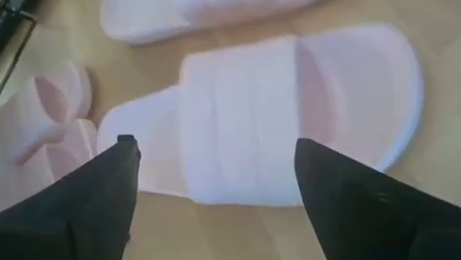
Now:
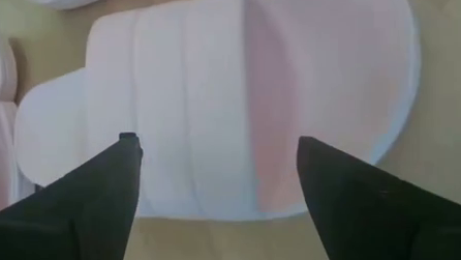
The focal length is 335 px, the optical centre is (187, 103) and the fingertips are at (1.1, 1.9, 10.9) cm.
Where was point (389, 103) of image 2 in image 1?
[399, 121]
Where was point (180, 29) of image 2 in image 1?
[250, 66]
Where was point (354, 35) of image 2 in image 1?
[374, 72]
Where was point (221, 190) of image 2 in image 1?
[278, 180]
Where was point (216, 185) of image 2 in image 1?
[275, 177]
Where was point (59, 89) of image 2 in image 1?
[136, 109]
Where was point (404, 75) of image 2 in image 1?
[410, 101]
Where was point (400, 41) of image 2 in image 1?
[407, 78]
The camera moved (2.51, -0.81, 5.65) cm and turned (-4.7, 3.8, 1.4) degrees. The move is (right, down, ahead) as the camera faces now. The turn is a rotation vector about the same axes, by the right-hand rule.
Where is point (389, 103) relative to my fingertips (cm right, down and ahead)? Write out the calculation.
Match in image 1: (399, 121)
Lens distortion: small, but the shift is too small to rely on once the turn is undone
Depth by eye ~ 12.1 cm
Right of the camera = (x - centre x) * depth / focal length = (389 - 187) * 12.1 / 335 = 7.3 cm
Down from the camera = (y - centre y) * depth / focal length = (103 - 103) * 12.1 / 335 = 0.0 cm
Offset = (right, down, depth) - fingertips = (7.3, 0.0, 12.1) - (1.1, 1.9, 10.9) = (6.2, -1.9, 1.2) cm
Would the fingertips close on that exact spot? no
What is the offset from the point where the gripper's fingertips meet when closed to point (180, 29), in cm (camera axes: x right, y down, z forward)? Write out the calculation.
Match in image 1: (250, 66)
Lens distortion: small
Without the rotation = (250, 66) rotated by (4.7, -3.8, -1.4) degrees = (227, 37)
Disparity in x = 227 - 180 = 47 px
Pixels from centre = 227 - 187 = 40 px
Depth = (focal length * move right - pixels from centre * move ahead) / disparity = (335 * 2.51 - 40 * 5.65) / 47 = (840.85 - 226) / 47 = 614.85 / 47 = 13.1 cm
Right of the camera = (x - centre x) * depth / focal length = (180 - 187) * 13.1 / 335 = -0.3 cm
Down from the camera = (y - centre y) * depth / focal length = (29 - 103) * 13.1 / 335 = -2.9 cm
Offset = (right, down, depth) - fingertips = (-0.3, -2.9, 13.1) - (1.1, 1.9, 10.9) = (-1.4, -4.8, 2.2) cm
Would the fingertips close on that exact spot? no
